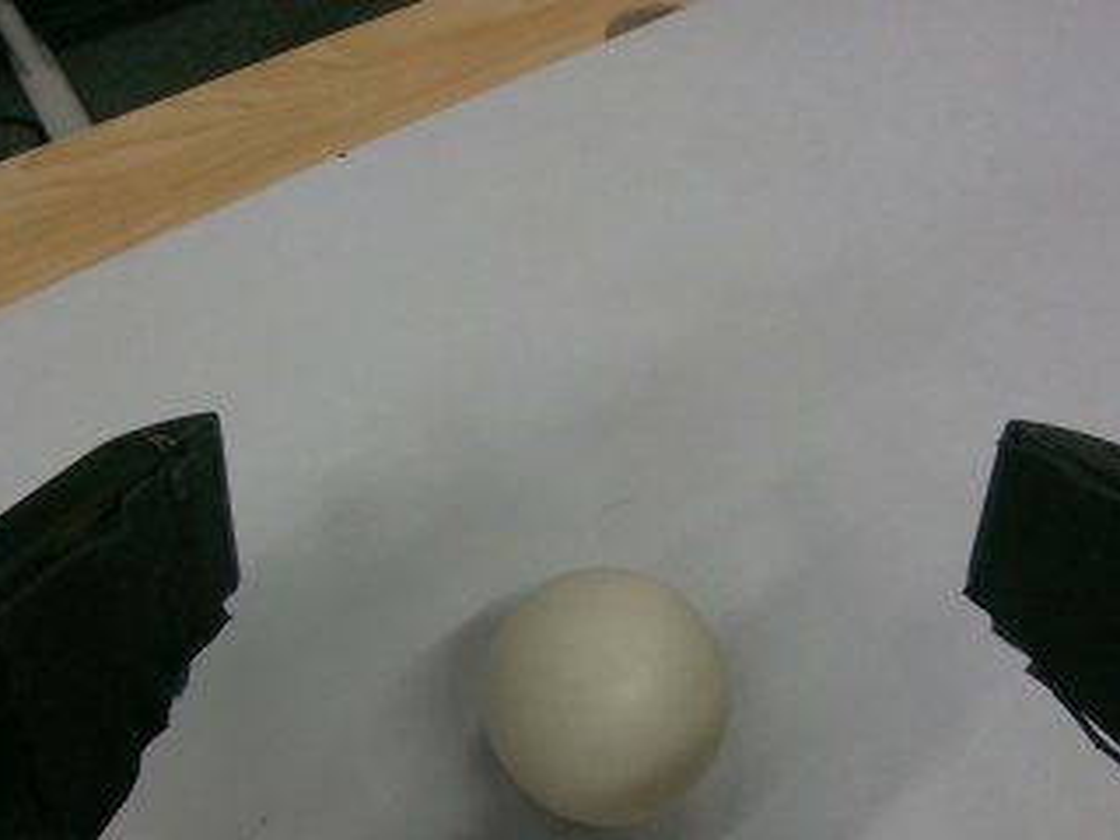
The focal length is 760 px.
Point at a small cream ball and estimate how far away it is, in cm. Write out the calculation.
Location: (603, 687)
Endpoints: (484, 698), (729, 698)
Apparent size = 729 - 484 = 245 px
True size: about 3.7 cm
Distance from the camera = focal length * true size / apparent size = 760 * 3.7 / 245 = 11.5 cm
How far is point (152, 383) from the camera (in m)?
0.184
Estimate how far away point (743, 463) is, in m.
0.171
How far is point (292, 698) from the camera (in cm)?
14.3
